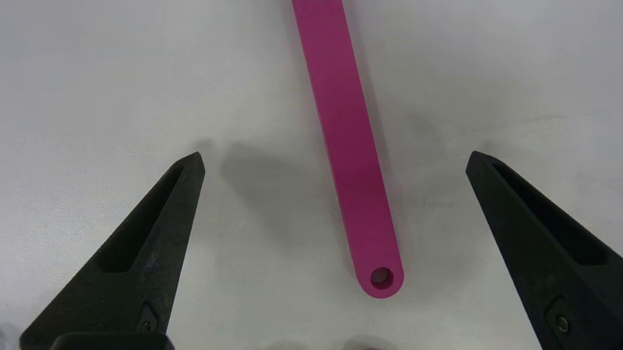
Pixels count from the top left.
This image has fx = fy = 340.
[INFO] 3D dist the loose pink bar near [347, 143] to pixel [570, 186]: 9.4 cm
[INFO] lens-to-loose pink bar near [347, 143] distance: 12.9 cm
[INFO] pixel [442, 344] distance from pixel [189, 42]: 16.2 cm
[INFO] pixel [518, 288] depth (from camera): 9.1 cm
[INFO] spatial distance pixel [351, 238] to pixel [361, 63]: 6.9 cm
